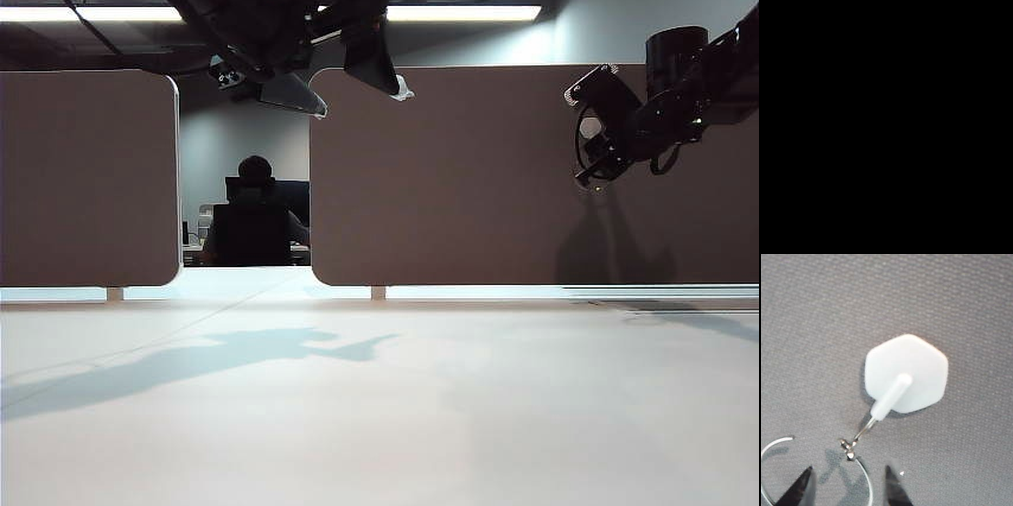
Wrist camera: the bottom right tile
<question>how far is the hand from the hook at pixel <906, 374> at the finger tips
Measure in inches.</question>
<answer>1.6 inches.</answer>
